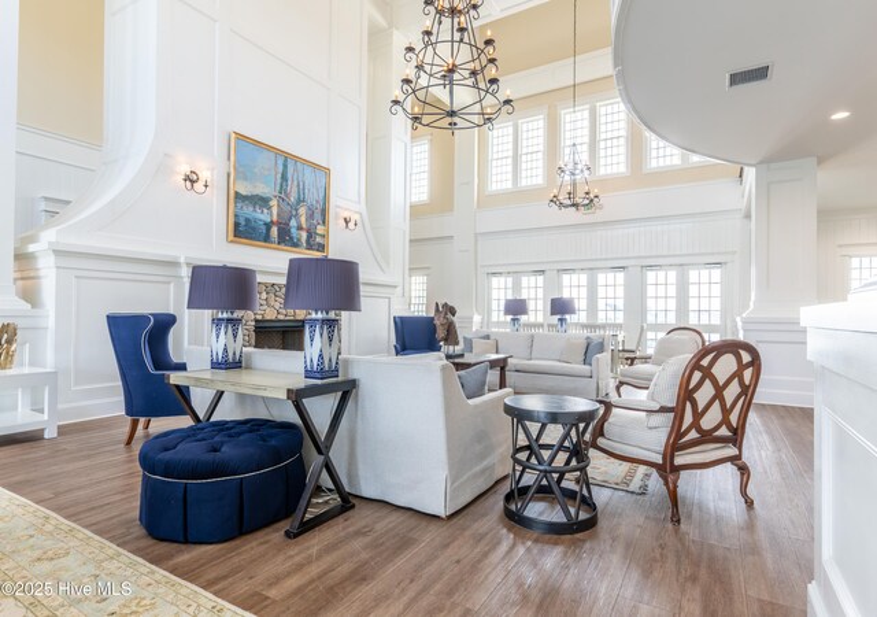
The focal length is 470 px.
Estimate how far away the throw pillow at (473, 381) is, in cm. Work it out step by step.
Edge pixels: (457, 378), (489, 367)
Real size ≈ 21.3 cm
Apparent size = sqrt((489 - 457)^2 + (378 - 367)^2) = 34 px
Distance = focal length * real size / apparent size = 470 * 21.3 / 34 = 294.4 cm
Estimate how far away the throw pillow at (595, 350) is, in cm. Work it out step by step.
Edge pixels: (595, 337), (590, 365)
Real size ≈ 38.8 cm
Apparent size = sqrt((595 - 590)^2 + (365 - 337)^2) = 28 px
Distance = focal length * real size / apparent size = 470 * 38.8 / 28 = 651.3 cm
